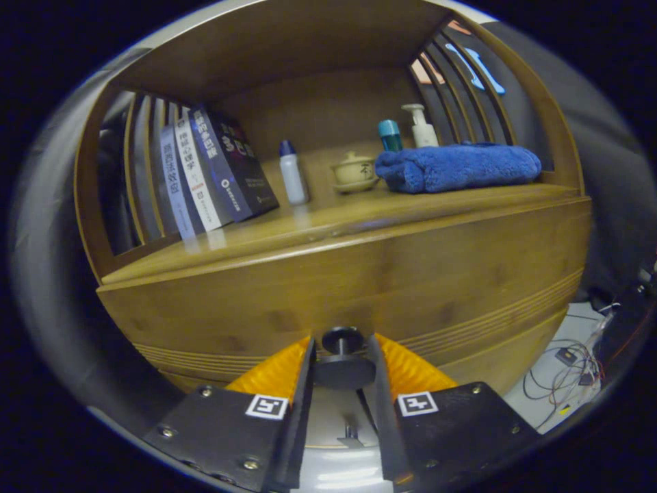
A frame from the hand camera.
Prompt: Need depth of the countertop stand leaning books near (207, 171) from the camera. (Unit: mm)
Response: About 313 mm.

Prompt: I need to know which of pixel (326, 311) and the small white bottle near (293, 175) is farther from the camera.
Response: The small white bottle near (293, 175).

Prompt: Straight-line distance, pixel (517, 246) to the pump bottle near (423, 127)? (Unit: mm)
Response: About 344 mm.

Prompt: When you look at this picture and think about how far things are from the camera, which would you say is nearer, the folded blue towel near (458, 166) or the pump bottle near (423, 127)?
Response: The folded blue towel.

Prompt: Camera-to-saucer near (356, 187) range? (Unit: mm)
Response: About 358 mm.

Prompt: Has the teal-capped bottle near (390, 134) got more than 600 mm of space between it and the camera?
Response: No.

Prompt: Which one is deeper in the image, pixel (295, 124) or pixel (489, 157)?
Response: Pixel (295, 124).

